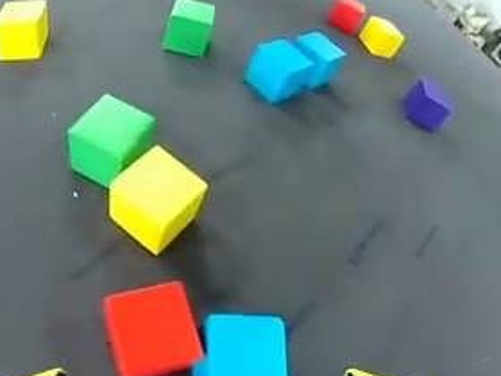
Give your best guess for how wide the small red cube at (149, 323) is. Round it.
3 centimetres
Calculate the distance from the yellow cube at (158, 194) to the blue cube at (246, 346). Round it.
7 centimetres
